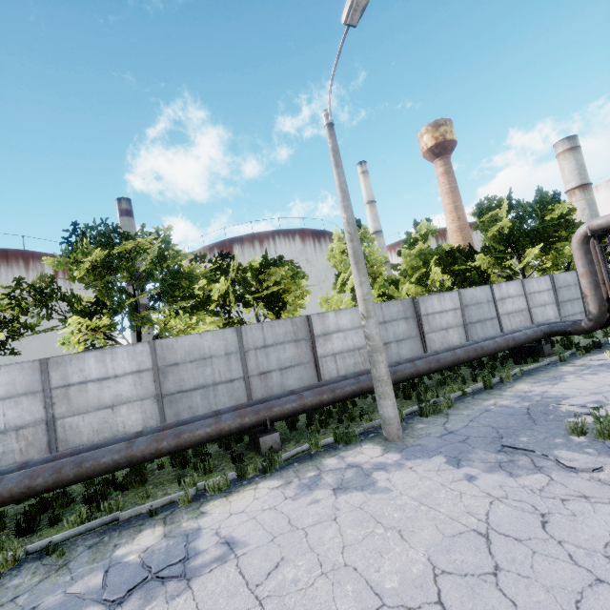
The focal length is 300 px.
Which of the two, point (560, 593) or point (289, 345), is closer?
point (560, 593)

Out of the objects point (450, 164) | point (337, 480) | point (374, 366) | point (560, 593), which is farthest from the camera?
point (450, 164)

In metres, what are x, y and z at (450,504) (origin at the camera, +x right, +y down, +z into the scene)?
(2.29, 3.14, 4.80)

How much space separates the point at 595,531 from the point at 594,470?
5.30 feet

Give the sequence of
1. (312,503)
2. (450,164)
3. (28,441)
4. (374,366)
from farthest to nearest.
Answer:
(450,164)
(28,441)
(374,366)
(312,503)

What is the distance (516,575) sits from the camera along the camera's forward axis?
134 inches

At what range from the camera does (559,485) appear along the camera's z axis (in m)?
4.75

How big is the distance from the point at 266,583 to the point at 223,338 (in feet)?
25.9

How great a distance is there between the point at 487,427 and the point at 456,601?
502 cm

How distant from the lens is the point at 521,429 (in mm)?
6926

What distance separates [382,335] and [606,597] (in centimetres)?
1109

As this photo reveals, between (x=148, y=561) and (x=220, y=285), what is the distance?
10.1 m

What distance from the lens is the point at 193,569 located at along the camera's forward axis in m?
4.43

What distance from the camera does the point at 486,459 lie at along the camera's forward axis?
5914mm

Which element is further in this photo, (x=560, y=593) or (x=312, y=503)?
(x=312, y=503)

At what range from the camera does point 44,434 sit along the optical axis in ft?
29.0

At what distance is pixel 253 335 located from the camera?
1148cm

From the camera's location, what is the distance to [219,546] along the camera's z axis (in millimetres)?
4836

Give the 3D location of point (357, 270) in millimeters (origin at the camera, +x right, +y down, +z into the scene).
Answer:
(1385, -911, 7984)

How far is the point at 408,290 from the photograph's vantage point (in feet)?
70.7

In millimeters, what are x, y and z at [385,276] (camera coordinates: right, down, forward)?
(4394, -1534, 16641)

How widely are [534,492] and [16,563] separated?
8.80m

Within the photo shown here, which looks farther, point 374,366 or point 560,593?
point 374,366
